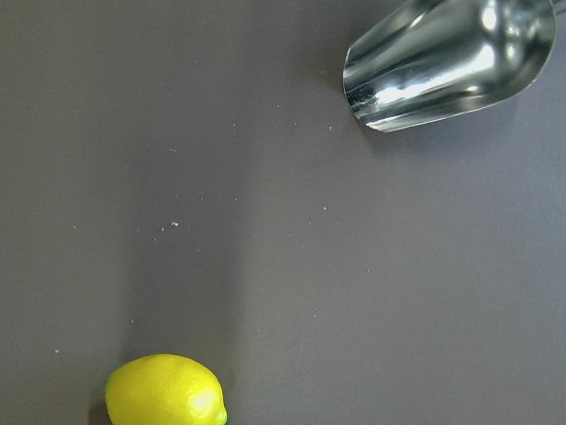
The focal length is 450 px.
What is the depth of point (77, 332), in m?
0.362
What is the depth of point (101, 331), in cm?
36.2
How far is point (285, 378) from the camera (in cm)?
36.7
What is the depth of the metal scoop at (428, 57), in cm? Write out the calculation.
Physical size ≈ 15.3 cm
Edge pixels: (343, 79), (556, 25)
Size in pixels = √((556 - 343)² + (79 - 25)²) = 220 px
Depth = focal length · physical size / size in pixels = 450 · 15.3 / 220 = 31.3 cm
